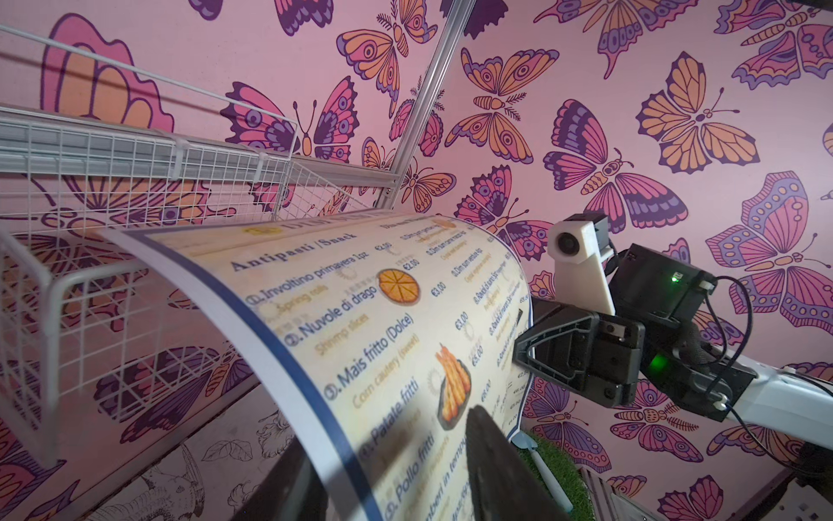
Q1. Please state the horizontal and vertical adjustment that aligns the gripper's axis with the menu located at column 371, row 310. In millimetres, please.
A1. 11 millimetres left and 24 millimetres up

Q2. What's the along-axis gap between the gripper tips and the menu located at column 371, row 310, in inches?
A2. roughly 0.9 inches

